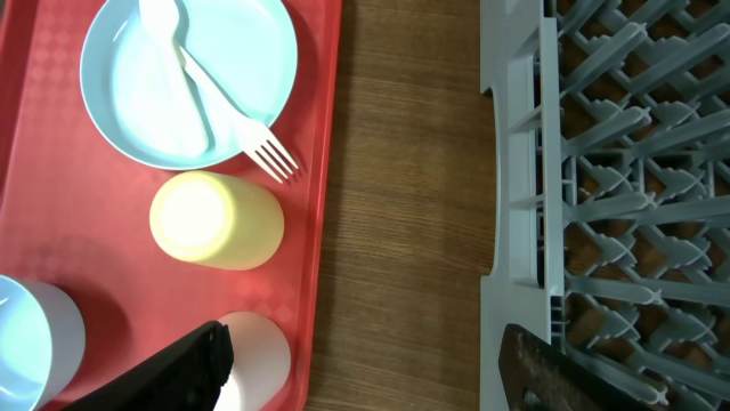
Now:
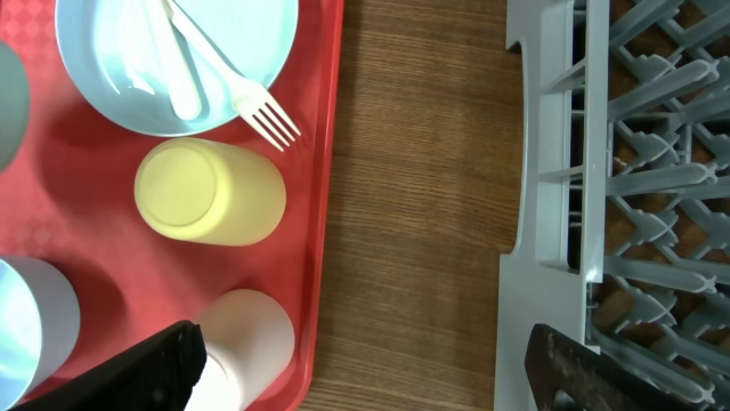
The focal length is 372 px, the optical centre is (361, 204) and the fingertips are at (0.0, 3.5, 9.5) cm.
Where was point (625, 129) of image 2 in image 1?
[586, 163]
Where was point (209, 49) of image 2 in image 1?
[217, 93]
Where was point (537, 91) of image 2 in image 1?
[506, 131]
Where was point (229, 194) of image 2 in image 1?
[234, 221]
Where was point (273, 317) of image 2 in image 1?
[271, 338]
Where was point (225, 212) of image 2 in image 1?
[229, 237]
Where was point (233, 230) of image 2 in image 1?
[236, 253]
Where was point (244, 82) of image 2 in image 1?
[248, 122]
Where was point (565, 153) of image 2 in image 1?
[531, 184]
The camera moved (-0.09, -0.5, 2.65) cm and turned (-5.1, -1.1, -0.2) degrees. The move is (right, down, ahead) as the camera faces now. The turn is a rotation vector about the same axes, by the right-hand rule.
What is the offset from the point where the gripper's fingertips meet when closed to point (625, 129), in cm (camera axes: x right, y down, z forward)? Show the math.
In image 1: (586, 163)
Lens distortion: small
Corrected for the turn = (586, 163) rotated by (5.1, 1.1, 0.2) degrees = (599, 129)
Disparity in x = 599 - 625 = -26 px
Pixels from centre = 599 - 361 = 238 px
Depth = (focal length * move right - pixels from centre * move ahead) / disparity = (372 * (-0.09) - 238 * 2.65) / (-26) = (-33.48 - 630.7) / (-26) = -664.18 / (-26) = 25.5 cm
Right of the camera ≈ 18.4 cm
Down from the camera ≈ -5.2 cm
Offset = (right, down, depth) - fingertips = (18.4, -5.2, 25.5) - (0.0, 3.5, 9.5) = (18.4, -8.7, 16.0) cm
Between the fingers? no
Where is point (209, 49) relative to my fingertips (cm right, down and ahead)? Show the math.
In image 1: (217, 93)
Lens distortion: small
Corrected for the turn = (217, 93) rotated by (5.1, 1.1, 0.2) degrees = (221, 56)
Disparity in x = 221 - 209 = 12 px
Pixels from centre = 221 - 361 = -140 px
Depth = (focal length * move right - pixels from centre * move ahead) / disparity = (372 * (-0.09) - (-140) * 2.65) / 12 = (-33.48 - (-371)) / 12 = 337.52 / 12 = 28.1 cm
Right of the camera ≈ -11.7 cm
Down from the camera ≈ -11.8 cm
Offset = (right, down, depth) - fingertips = (-11.7, -11.8, 28.1) - (0.0, 3.5, 9.5) = (-11.7, -15.3, 18.6) cm
Between the fingers? no
